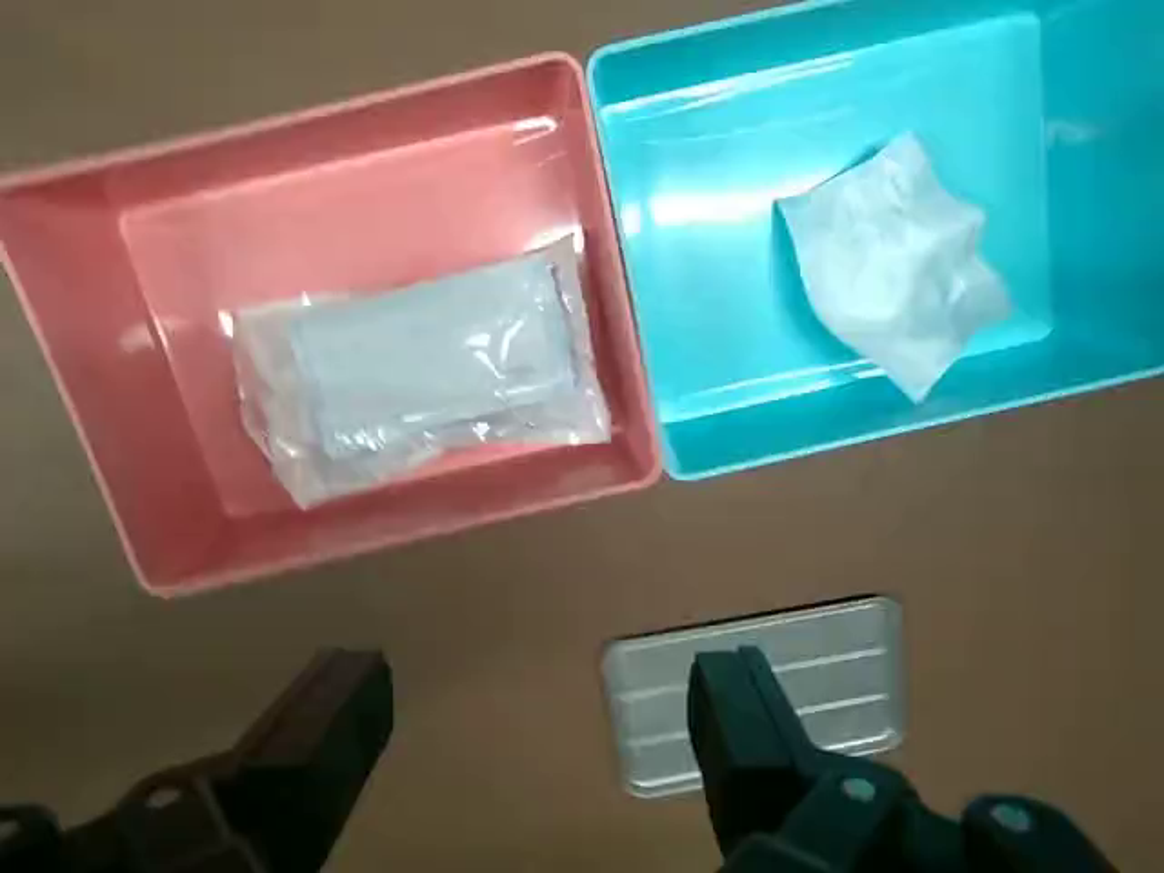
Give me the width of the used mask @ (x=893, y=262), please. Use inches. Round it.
roughly 5 inches
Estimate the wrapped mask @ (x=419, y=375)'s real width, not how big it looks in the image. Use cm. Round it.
roughly 12 centimeters
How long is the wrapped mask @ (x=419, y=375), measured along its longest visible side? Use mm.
roughly 254 millimeters
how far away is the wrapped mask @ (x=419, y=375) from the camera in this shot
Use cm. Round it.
roughly 46 centimeters
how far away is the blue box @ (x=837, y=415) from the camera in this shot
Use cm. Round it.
roughly 47 centimeters
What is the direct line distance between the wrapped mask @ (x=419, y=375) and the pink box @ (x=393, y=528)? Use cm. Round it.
roughly 10 centimeters
